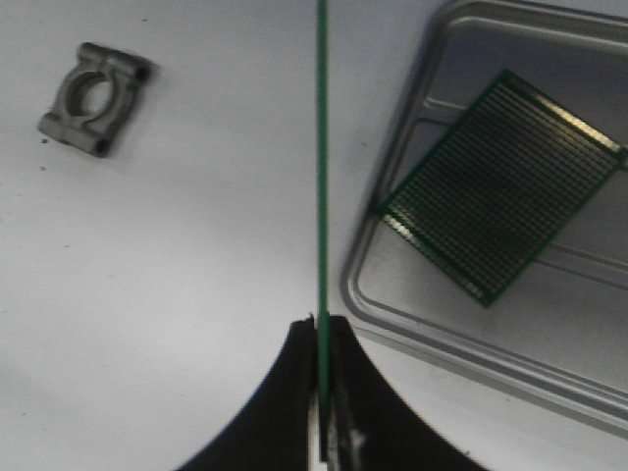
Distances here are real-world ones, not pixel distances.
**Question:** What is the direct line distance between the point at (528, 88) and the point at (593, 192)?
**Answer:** 5.0 cm

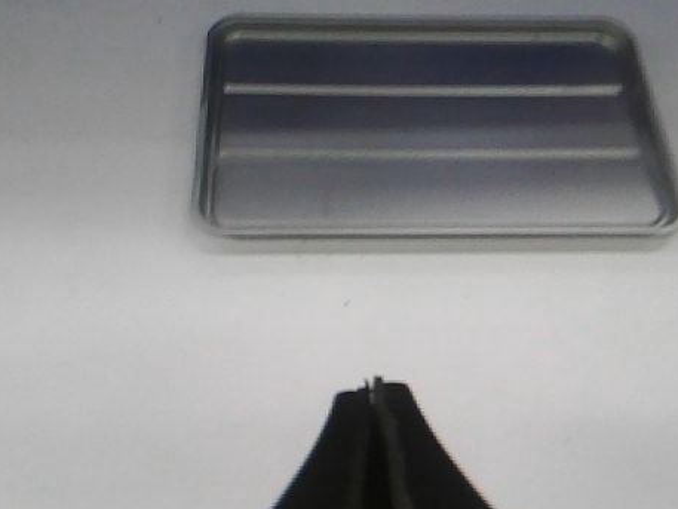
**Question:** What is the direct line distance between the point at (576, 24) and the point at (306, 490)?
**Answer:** 38.5 cm

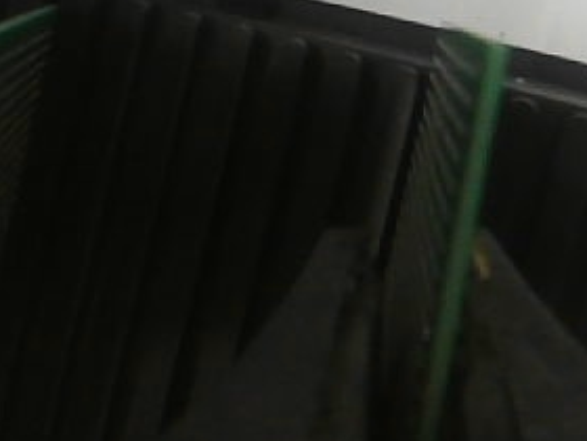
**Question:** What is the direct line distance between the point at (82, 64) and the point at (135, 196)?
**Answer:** 2.4 cm

